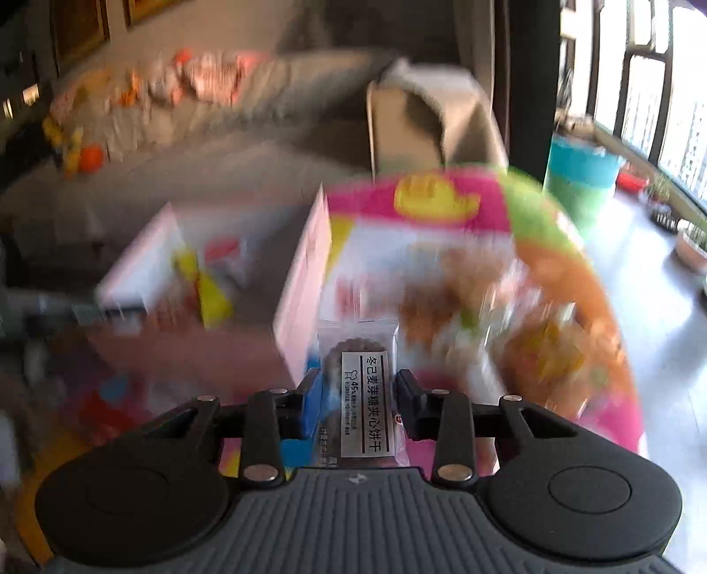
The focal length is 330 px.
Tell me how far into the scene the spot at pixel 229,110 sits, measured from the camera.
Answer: 115.3cm
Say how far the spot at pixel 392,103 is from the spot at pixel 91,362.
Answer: 66.6cm
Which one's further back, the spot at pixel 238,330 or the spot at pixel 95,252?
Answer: the spot at pixel 95,252
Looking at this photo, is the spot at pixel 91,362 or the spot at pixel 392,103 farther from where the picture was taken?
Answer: the spot at pixel 392,103
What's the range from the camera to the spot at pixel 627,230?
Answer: 135.8cm
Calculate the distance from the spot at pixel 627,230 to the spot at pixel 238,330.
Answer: 200.8cm
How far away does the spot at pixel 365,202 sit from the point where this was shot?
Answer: 43.2cm
